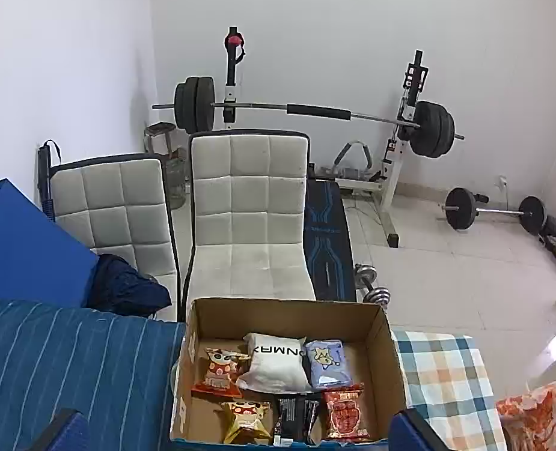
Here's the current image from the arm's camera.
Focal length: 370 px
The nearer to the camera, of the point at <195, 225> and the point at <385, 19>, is the point at <195, 225>.
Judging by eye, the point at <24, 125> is 0.85 m from the camera.
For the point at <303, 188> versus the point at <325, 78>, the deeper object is the point at <325, 78>.
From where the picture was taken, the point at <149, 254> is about 1.15 m away.
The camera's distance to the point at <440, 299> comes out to 1.80 m.
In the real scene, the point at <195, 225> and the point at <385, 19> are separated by 1.65 m, point to point.
